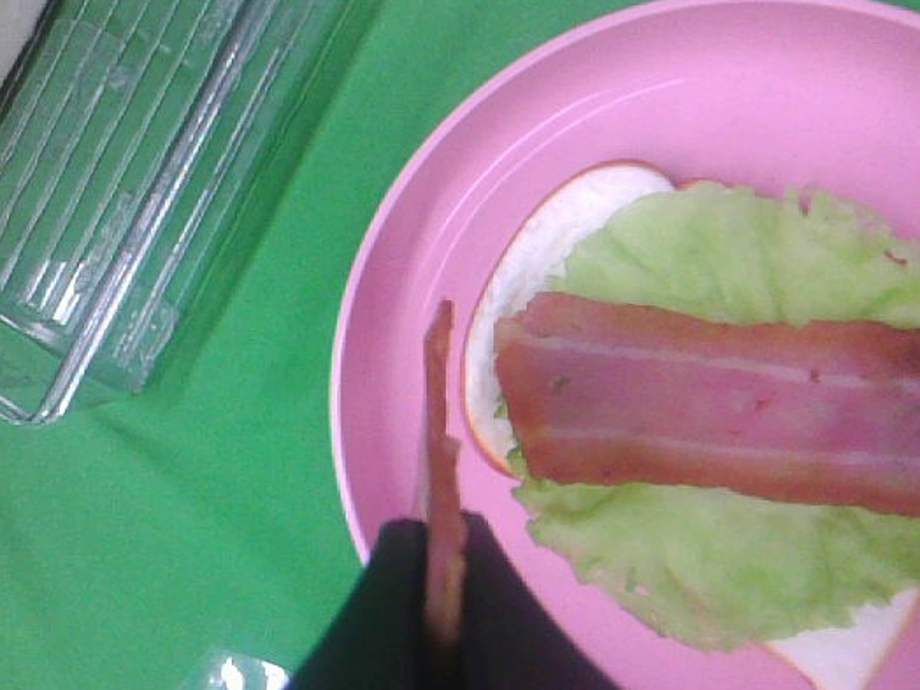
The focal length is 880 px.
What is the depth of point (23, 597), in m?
0.30
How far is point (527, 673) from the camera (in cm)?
7.9
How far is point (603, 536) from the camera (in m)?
0.23
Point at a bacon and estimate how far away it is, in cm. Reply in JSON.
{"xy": [817, 411], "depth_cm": 21.2}
